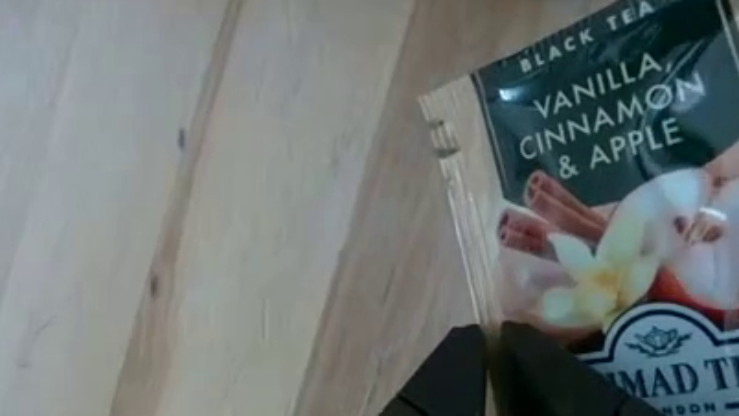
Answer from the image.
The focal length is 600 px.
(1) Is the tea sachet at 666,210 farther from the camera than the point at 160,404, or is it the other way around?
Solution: the point at 160,404
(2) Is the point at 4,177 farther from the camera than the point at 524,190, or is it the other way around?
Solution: the point at 4,177
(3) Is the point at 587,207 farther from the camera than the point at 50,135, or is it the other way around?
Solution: the point at 50,135
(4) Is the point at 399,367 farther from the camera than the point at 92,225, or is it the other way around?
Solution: the point at 92,225
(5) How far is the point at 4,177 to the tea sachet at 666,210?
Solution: 15.0 cm
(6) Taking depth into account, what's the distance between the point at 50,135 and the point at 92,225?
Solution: 2.6 cm
